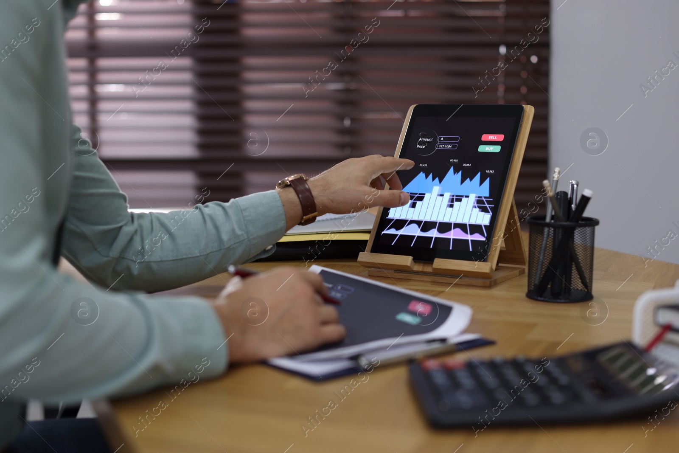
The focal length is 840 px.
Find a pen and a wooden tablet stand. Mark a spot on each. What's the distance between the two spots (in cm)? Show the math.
Pen: pixel (546, 229), depth ≈ 95.9 cm
Wooden tablet stand: pixel (462, 268), depth ≈ 102.8 cm
Gap in the image plane ≈ 9.8 cm
Depth gap = 102.8 - 95.9 = 6.9 cm
Total distance = sqrt(gap in the image plane^2 + depth gap^2) = sqrt(9.8^2 + 6.9^2) = 12.0 cm
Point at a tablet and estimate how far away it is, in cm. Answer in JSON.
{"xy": [451, 181], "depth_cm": 109.4}
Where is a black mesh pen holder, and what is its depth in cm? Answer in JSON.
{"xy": [561, 259], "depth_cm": 94.8}
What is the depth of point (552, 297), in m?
0.955
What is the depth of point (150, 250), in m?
1.025
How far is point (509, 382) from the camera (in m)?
0.693
